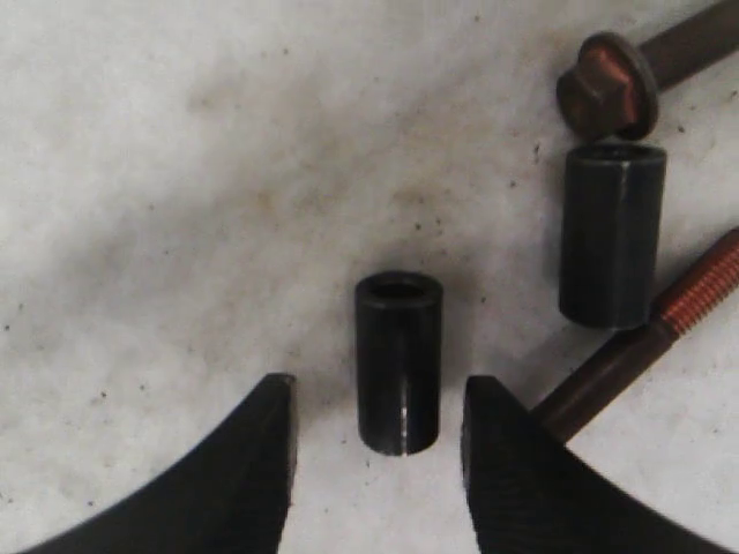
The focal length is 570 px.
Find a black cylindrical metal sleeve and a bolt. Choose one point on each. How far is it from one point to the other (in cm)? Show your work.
Black cylindrical metal sleeve: pixel (398, 302), depth ≈ 10.7 cm
Bolt: pixel (709, 282), depth ≈ 12.0 cm
Offset in the image plane ≈ 6.5 cm
Depth offset = 12.0 - 10.7 = 1.3 cm
Straight-line distance = sqrt(offset in the image plane^2 + depth offset^2) = sqrt(6.5^2 + 1.3^2) = 6.6 cm
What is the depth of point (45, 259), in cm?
11.0
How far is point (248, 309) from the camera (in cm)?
11.9
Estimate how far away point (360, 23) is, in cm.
10.3
